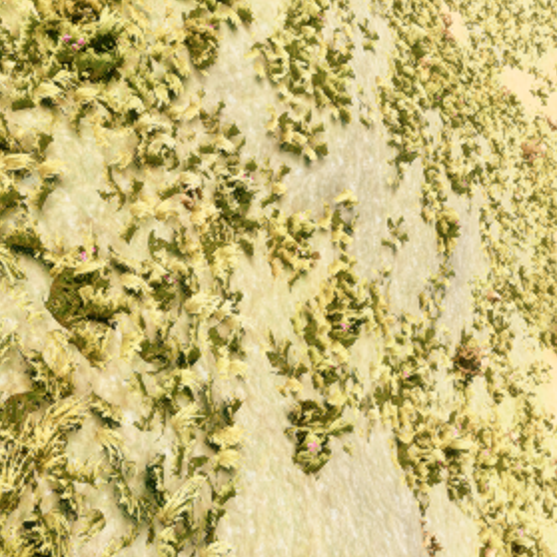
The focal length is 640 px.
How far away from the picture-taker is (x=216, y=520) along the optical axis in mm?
5094

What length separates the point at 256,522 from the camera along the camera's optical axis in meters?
5.76

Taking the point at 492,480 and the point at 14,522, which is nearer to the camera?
the point at 14,522

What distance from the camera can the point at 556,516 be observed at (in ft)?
43.5

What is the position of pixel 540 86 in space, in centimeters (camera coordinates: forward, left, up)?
(1937, -868, 633)

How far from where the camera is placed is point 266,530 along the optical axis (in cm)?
585

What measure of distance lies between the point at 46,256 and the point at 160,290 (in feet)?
3.87

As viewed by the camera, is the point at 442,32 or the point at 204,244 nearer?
the point at 204,244

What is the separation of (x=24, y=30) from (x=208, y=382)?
320 cm

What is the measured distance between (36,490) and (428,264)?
28.7 ft

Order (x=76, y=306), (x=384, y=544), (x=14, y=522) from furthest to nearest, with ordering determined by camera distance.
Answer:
(x=384, y=544) → (x=76, y=306) → (x=14, y=522)

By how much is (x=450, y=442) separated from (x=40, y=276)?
28.0ft

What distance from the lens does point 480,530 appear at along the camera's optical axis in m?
11.8

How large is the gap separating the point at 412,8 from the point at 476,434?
32.2ft

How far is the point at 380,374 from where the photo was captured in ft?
32.2

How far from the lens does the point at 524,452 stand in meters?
13.7

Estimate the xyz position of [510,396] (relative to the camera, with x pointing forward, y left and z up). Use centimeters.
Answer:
(1432, -526, -263)

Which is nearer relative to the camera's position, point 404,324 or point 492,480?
point 404,324

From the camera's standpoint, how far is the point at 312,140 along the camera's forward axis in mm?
8634

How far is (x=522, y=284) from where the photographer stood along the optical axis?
16.1 metres

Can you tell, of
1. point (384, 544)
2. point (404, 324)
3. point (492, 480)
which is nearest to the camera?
point (384, 544)

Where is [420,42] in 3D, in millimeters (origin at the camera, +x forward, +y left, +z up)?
(13024, -3057, 5130)

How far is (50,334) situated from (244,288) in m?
2.99
